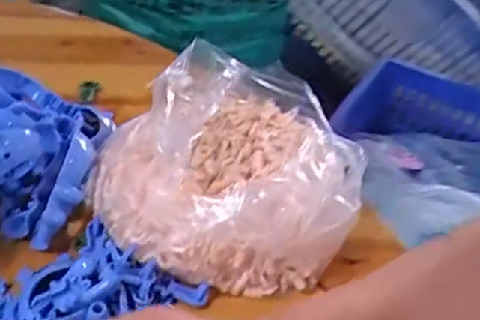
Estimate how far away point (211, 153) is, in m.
0.41
